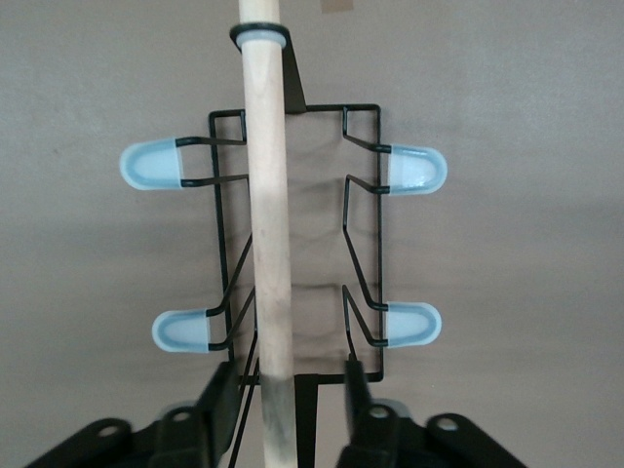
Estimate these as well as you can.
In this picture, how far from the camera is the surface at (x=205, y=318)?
16.5 centimetres.

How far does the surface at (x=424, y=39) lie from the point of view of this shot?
28.0 centimetres.

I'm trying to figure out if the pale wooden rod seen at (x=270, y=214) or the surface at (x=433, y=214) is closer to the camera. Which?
The pale wooden rod seen at (x=270, y=214).

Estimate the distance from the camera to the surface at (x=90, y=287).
32.2 centimetres.

